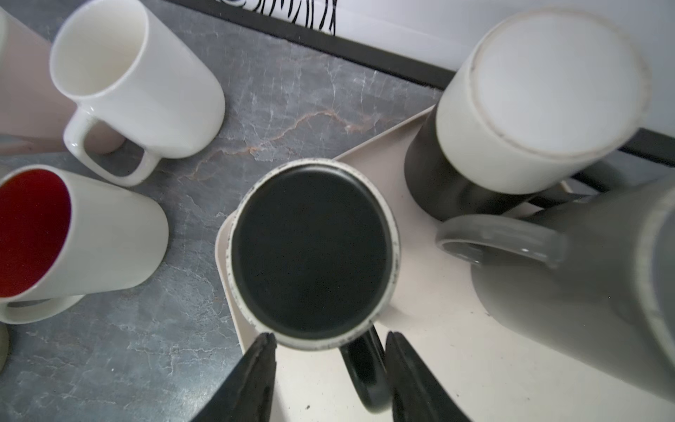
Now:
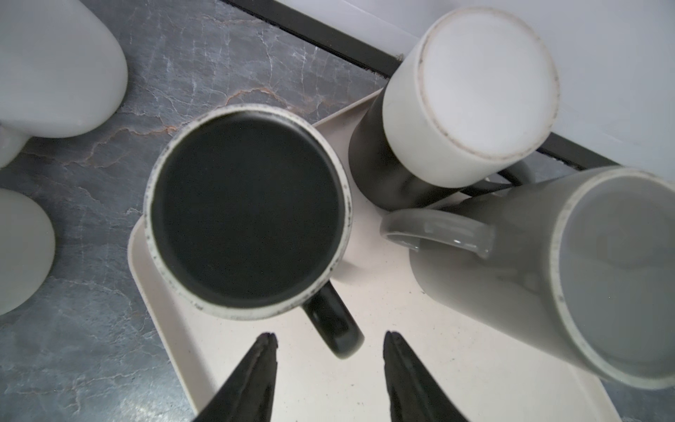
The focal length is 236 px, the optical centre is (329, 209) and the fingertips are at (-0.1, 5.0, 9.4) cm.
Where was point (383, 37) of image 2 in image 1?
[442, 54]
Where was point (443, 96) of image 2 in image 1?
[499, 99]
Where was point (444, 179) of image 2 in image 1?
[508, 185]
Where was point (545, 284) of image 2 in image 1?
[632, 296]
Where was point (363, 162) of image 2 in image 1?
[419, 175]
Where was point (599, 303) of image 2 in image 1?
out of view
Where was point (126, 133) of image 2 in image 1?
[221, 153]
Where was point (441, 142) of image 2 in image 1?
[496, 145]
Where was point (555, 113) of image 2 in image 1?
[645, 106]
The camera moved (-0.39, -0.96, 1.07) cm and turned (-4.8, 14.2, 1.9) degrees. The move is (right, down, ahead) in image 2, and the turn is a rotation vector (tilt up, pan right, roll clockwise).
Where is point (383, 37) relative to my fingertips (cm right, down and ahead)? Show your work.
In image 1: (442, 54)
Lens distortion: small
Without the rotation = (442, 54) rotated by (4.8, -14.2, -1.9) degrees = (376, 36)
Disparity in x = 376 - 383 = -7 px, too small to triangulate
Depth ≈ 22.7 cm
Right of the camera ≈ 5.2 cm
Down from the camera ≈ -15.5 cm
From the fingertips = (right, down, depth) - fingertips = (5.2, -15.5, 22.7) - (-0.1, 5.0, 9.4) = (5.3, -20.5, 13.3) cm
Between the fingers? no
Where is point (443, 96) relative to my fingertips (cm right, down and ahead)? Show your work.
In image 1: (499, 99)
Lens distortion: small
Without the rotation = (499, 99) rotated by (4.8, -14.2, -1.9) degrees = (424, 86)
Disparity in x = 424 - 443 = -19 px
Pixels from centre = 424 - 329 = 95 px
Depth = (focal length * move right - pixels from centre * move ahead) / disparity = (236 * (-0.39) - 95 * 1.07) / (-19) = (-92.04 - 101.65) / (-19) = -193.69 / (-19) = 10.2 cm
Right of the camera ≈ 5.0 cm
Down from the camera ≈ -4.6 cm
From the fingertips = (right, down, depth) - fingertips = (5.0, -4.6, 10.2) - (-0.1, 5.0, 9.4) = (5.1, -9.6, 0.8) cm
Between the fingers? no
